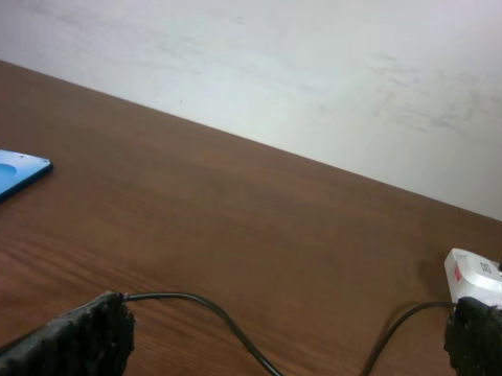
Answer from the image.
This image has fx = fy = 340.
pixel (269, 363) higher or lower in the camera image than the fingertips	Lower
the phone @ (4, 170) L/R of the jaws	Left
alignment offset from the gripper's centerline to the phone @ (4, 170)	Left: 329 mm, down: 70 mm
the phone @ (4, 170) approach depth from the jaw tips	280 mm
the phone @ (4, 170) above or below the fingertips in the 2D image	Above
